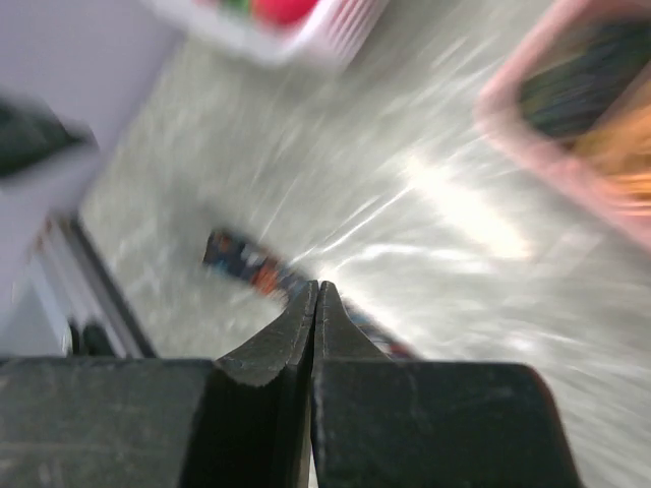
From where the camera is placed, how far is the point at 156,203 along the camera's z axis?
49.0 cm

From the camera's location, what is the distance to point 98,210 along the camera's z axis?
54.7 centimetres

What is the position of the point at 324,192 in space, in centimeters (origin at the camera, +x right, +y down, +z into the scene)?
(-0.8, -4.6, 37.6)

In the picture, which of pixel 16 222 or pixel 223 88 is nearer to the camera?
pixel 223 88

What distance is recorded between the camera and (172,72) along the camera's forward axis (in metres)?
0.509

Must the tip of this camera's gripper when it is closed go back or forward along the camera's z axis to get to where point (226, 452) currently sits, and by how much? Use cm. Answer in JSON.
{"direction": "back", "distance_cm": 10.9}

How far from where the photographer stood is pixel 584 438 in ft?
0.847

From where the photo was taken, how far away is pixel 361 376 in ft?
0.108

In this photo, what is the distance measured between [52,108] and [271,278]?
14.88 inches

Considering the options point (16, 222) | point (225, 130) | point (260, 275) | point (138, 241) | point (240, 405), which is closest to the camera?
point (240, 405)

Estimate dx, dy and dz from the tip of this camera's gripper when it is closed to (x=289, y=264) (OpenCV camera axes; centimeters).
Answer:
(-3.7, 0.4, 23.6)

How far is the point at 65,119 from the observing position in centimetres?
51.5

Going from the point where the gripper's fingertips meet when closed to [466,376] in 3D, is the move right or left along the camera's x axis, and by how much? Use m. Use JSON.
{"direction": "right", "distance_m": 0.016}

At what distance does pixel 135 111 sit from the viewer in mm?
536

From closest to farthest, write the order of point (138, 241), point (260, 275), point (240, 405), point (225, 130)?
point (240, 405)
point (260, 275)
point (225, 130)
point (138, 241)

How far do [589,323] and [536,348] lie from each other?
0.123ft

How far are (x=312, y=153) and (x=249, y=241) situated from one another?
110 millimetres

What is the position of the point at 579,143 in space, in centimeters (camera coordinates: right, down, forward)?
(13.5, -5.4, 21.7)

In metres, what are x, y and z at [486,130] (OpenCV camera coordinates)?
(0.121, -0.088, 0.313)

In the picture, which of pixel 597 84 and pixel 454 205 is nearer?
pixel 597 84

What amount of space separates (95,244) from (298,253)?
0.334m

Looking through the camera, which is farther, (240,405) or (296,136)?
(296,136)

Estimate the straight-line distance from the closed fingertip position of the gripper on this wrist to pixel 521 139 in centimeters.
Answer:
15.8

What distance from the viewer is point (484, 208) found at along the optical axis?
0.307 meters

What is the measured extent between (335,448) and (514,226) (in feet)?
0.981

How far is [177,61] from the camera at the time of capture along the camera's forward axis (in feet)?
1.665

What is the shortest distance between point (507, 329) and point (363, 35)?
0.913 feet
